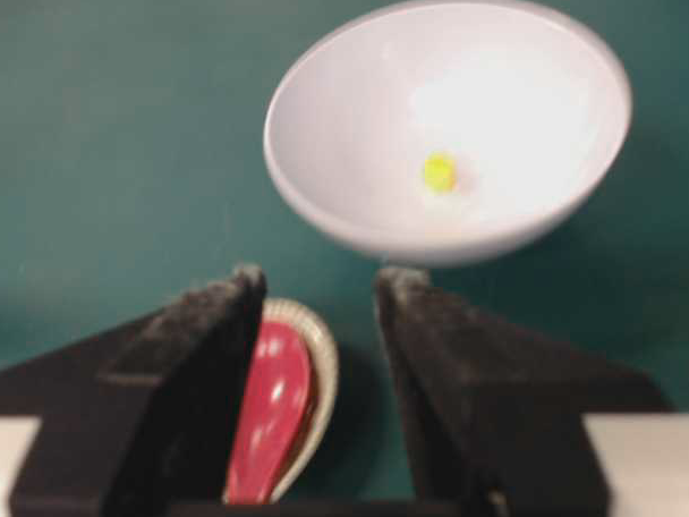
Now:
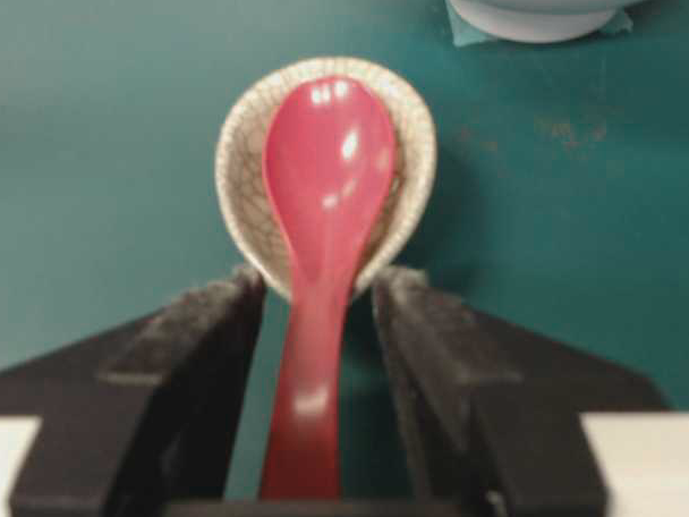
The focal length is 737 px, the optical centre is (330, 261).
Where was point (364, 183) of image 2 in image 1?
[282, 417]
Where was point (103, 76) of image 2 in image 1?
[120, 292]
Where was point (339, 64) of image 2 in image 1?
[274, 312]
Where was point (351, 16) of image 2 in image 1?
[305, 237]
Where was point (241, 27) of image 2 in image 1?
[223, 247]
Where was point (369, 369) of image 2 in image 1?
out of view
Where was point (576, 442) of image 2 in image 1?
on the gripper
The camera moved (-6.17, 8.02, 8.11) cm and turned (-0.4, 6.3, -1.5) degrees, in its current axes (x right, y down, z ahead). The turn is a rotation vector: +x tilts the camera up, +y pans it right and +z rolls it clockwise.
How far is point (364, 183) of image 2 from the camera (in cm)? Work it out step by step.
Same point in image 1: (282, 417)
Lens distortion: small
Without the rotation = (282, 417) rotated by (0.4, -6.3, 1.5) degrees = (196, 411)
Shift in y = 411 - 183 = 228 px
Pixels from centre = 411 - 261 = 150 px
Depth = (focal length × move down - pixels from centre × move ahead) / shift = (737 × 8.02 - 150 × 8.11) / 228 = (5910.74 - 1216.5) / 228 = 4694.24 / 228 = 20.6 cm
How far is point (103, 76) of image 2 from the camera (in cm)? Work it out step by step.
Same point in image 1: (120, 292)
Lens distortion: small
Without the rotation = (120, 292) rotated by (0.4, -6.3, 1.5) degrees = (29, 281)
Shift in y = 281 - 76 = 205 px
Pixels from centre = 281 - 261 = 20 px
Depth = (focal length × move down - pixels from centre × move ahead) / shift = (737 × 8.02 - 20 × 8.11) / 205 = (5910.74 - 162.2) / 205 = 5748.54 / 205 = 28.0 cm
